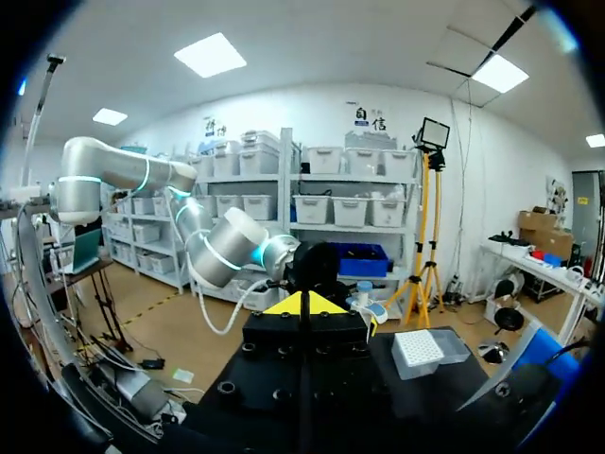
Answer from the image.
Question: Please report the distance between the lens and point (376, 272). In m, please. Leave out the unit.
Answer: 1.57

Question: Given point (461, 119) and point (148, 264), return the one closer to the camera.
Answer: point (461, 119)

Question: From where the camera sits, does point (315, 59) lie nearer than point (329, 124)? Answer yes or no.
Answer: yes

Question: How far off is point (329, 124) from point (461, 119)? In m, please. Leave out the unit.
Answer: 1.81

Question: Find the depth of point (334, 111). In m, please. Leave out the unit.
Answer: 2.06

